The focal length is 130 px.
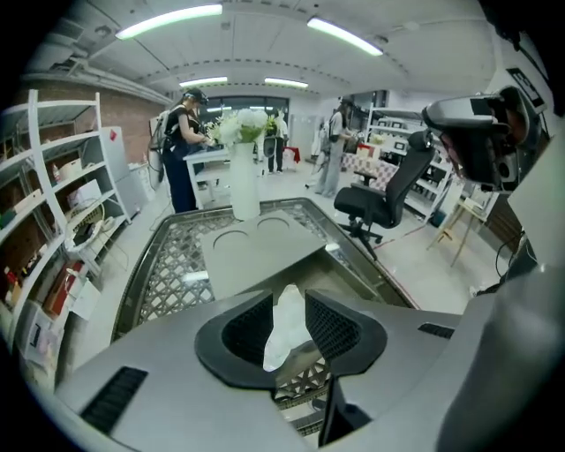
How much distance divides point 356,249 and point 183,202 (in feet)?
5.257

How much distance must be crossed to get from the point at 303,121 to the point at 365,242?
5255mm

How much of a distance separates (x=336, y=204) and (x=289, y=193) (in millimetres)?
1448

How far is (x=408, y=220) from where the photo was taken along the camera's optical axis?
5.756ft

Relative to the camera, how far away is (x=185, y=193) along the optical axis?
3.940 ft

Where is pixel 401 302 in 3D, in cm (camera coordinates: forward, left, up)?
(21.1, -24.9, -16.8)

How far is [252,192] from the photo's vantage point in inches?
15.56

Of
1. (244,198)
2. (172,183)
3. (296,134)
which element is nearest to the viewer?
(244,198)

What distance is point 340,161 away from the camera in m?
1.911

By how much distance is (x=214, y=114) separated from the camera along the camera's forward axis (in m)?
3.576

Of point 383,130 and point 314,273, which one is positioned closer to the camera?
point 314,273

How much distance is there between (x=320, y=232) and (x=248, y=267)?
10.65 inches

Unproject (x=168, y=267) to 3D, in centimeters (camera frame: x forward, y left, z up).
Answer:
(27.4, 31.1, -11.1)

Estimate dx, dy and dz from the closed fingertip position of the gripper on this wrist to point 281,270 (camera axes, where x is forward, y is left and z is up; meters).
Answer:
(0.124, 0.018, -0.029)

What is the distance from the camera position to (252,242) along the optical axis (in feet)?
0.942

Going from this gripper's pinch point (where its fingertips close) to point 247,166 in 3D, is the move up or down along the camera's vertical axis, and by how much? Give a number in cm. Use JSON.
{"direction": "up", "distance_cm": 21.8}

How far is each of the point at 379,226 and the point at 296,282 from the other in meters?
1.810

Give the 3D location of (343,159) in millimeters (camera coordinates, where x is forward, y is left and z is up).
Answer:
(1963, -941, 1080)

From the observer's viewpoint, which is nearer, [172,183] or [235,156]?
[235,156]

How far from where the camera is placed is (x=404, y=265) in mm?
1075

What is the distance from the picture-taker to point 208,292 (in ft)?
0.798

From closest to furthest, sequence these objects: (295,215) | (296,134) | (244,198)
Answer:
(244,198) → (295,215) → (296,134)

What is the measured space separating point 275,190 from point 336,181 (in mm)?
1107

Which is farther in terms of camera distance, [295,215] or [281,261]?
[295,215]

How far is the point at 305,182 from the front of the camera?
2.902m

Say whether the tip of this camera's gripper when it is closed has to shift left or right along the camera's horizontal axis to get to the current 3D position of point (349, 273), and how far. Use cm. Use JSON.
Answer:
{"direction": "right", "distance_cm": 11.7}

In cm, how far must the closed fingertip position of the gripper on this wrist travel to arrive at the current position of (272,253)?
15.9
